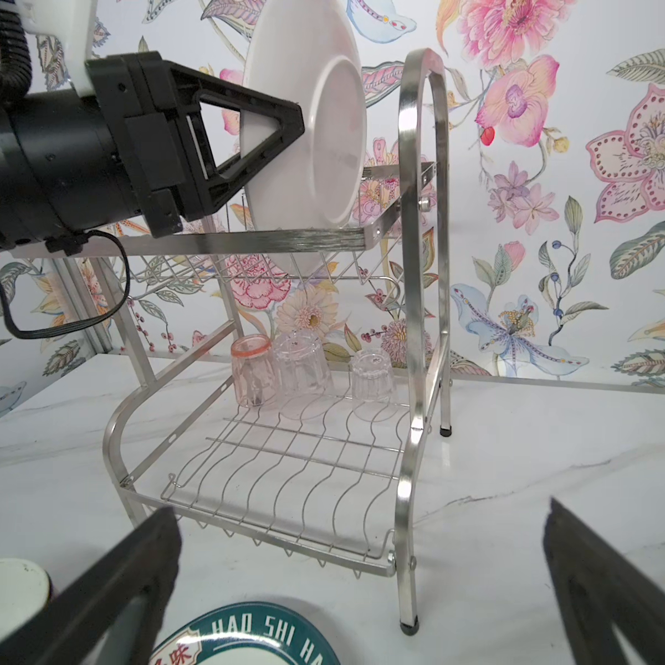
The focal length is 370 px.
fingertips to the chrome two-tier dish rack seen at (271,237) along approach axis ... 145 mm
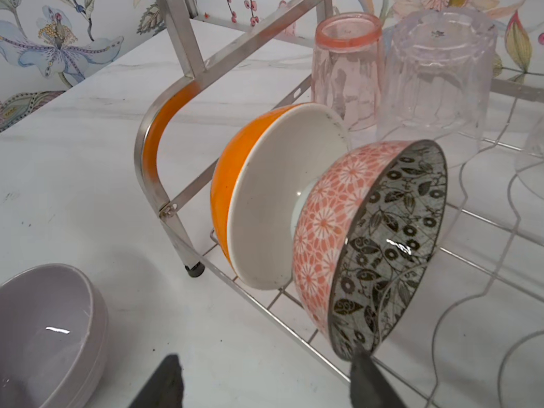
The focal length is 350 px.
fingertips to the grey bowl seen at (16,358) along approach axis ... 125 mm
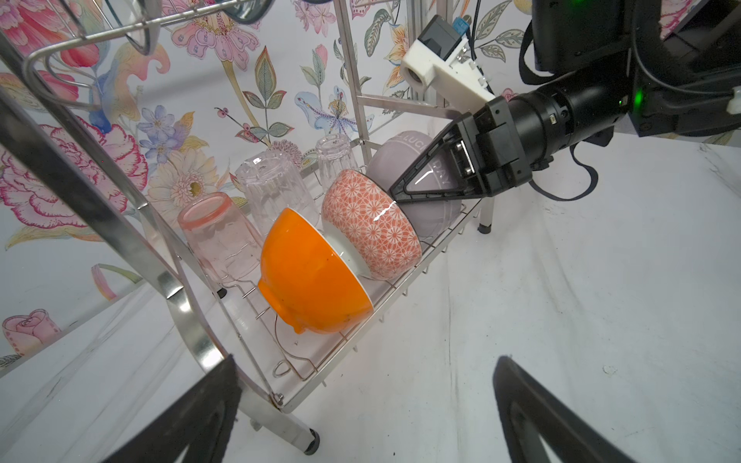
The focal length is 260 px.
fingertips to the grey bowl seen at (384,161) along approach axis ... 204 mm
